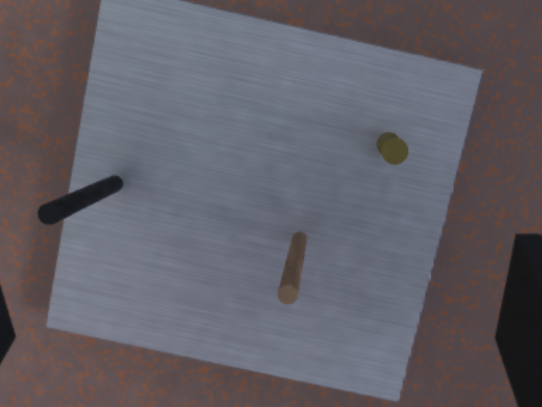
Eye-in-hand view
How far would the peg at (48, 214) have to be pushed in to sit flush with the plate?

0.04 m.

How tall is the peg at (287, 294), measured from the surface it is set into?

0.05 m.

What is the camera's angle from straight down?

12°.

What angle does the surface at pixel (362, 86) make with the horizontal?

0°.

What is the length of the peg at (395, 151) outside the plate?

0.02 m.

